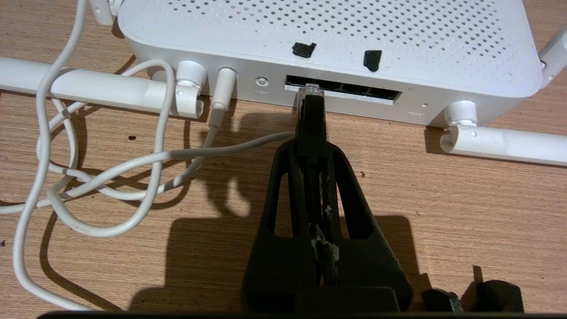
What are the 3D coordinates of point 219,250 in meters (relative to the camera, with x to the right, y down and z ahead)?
(-0.028, 0.038, 0.125)

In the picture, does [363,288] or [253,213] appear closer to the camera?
[363,288]

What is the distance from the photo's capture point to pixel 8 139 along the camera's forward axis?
135 millimetres

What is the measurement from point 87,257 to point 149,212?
3.0 cm

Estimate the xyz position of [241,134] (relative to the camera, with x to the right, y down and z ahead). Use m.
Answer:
(-0.022, -0.015, 0.146)

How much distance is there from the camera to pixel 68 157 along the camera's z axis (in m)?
0.134

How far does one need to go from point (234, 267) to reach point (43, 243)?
3.23 inches

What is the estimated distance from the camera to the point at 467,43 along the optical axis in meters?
0.134

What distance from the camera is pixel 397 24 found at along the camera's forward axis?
0.436ft

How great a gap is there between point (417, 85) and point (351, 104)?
32 millimetres

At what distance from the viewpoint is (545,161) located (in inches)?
5.12

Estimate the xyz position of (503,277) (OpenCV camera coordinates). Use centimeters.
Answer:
(10.1, 5.3, 13.1)

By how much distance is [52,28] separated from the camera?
16.2 centimetres

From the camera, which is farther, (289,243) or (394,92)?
(394,92)

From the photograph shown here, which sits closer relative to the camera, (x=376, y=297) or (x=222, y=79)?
(x=376, y=297)

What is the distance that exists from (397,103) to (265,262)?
10.4cm

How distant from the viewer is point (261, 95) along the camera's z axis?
0.482 ft

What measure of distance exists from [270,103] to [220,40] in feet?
0.134

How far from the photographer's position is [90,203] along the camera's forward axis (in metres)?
0.128

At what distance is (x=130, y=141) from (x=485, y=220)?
0.588 ft

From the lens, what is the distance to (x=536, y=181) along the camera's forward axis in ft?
0.491
